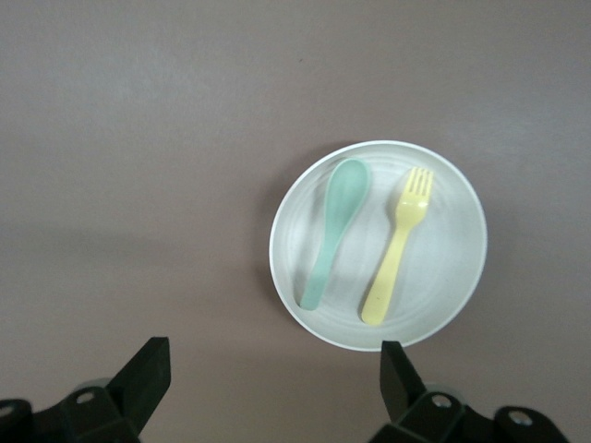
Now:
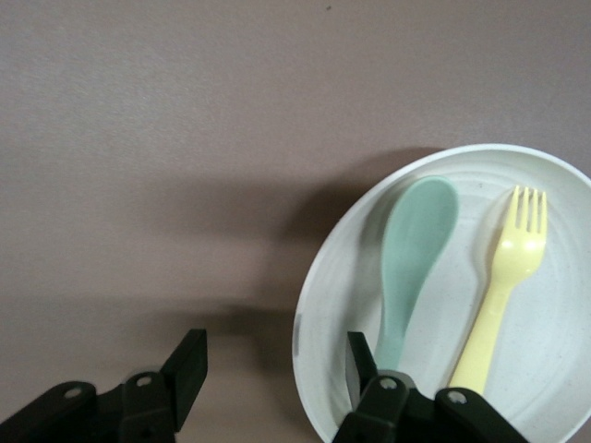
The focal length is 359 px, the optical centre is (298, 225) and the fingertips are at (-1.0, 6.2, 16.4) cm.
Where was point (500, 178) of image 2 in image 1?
[403, 162]
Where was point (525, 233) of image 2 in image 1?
[415, 196]
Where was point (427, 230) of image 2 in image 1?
[351, 189]
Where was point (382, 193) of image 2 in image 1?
[326, 165]
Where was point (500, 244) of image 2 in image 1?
[400, 202]
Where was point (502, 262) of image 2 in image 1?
[401, 213]
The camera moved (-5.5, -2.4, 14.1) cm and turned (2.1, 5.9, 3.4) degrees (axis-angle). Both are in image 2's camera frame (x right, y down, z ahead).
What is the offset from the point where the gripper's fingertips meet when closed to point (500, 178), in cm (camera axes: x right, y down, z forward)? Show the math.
Same point in image 1: (403, 162)
Lens distortion: small
With the camera's turn undone = (403, 162) rotated by (-2.1, -5.9, -3.4) degrees = (360, 172)
Parallax in x = 360 - 500 = -140 px
Pixels from centre = 360 - 298 = 62 px
Depth = (focal length × move right - pixels from centre × move ahead) / parallax = (359 × (-5.5) - 62 × 14.1) / (-140) = (-1974.5 - 874.2) / (-140) = -2848.7 / (-140) = 20.3 cm
Right of the camera ≈ 11.6 cm
Down from the camera ≈ -2.7 cm
Offset = (right, down, depth) - fingertips = (11.6, -2.7, 20.3) - (-1.0, 6.2, 16.4) = (12.6, -8.9, 3.9) cm
Would closing now pinch that exact spot? no
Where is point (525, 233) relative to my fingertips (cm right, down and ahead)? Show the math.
Same point in image 1: (415, 196)
Lens distortion: small
With the camera's turn undone = (415, 196) rotated by (-2.1, -5.9, -3.4) degrees = (374, 204)
Parallax in x = 374 - 525 = -151 px
Pixels from centre = 374 - 298 = 76 px
Depth = (focal length × move right - pixels from centre × move ahead) / parallax = (359 × (-5.5) - 76 × 14.1) / (-151) = (-1974.5 - 1071.6) / (-151) = -3046.1 / (-151) = 20.2 cm
Right of the camera ≈ 13.0 cm
Down from the camera ≈ 0.5 cm
Offset = (right, down, depth) - fingertips = (13.0, 0.5, 20.2) - (-1.0, 6.2, 16.4) = (14.0, -5.7, 3.8) cm
Would closing now pinch that exact spot? no
